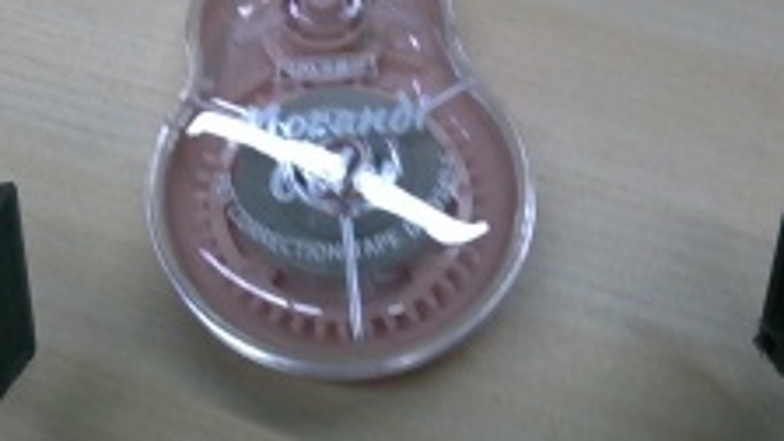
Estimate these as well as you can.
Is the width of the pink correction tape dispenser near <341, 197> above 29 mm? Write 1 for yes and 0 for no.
1
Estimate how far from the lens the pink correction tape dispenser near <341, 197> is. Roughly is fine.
10 cm
